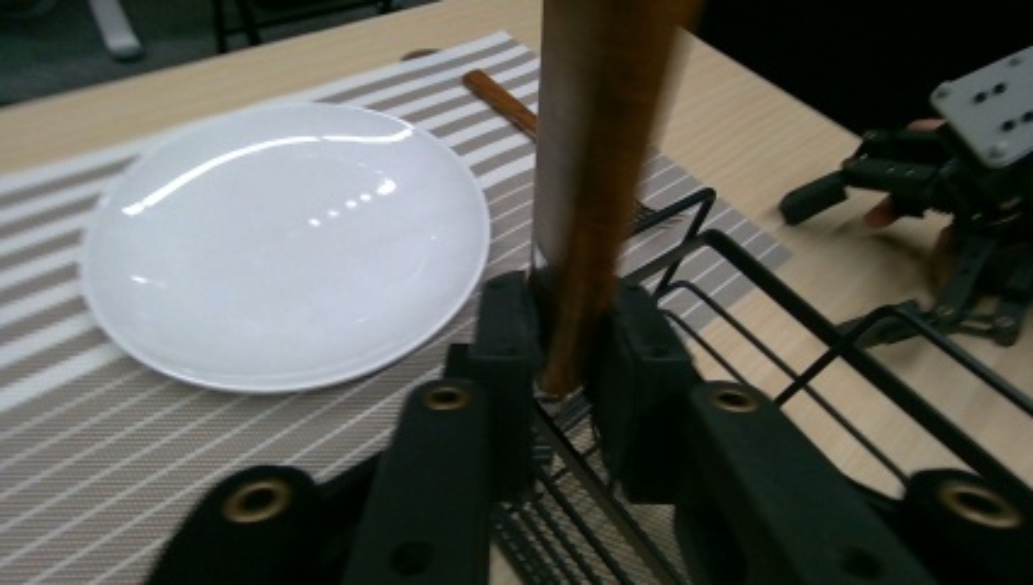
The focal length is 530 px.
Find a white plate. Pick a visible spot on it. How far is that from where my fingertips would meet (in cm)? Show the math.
Where the fingertips would meet: pixel (564, 323), depth ≈ 11.2 cm
White plate: pixel (286, 247), depth ≈ 28.1 cm
Forward = object depth - fingertip depth = 28.1 - 11.2 = 16.9 cm
Right of the fingertips ≈ -13.2 cm
Down from the fingertips ≈ -3.0 cm
Straight-line distance = √(forward² + right² + down²) = √(16.9² + (-13.2)² + (-3.0)²) = 21.7 cm
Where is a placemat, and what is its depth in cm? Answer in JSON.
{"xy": [123, 439], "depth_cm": 21.7}
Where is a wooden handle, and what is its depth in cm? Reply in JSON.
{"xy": [486, 88], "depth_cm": 38.4}
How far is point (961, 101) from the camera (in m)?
0.241
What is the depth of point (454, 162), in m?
0.318
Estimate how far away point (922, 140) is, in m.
0.299
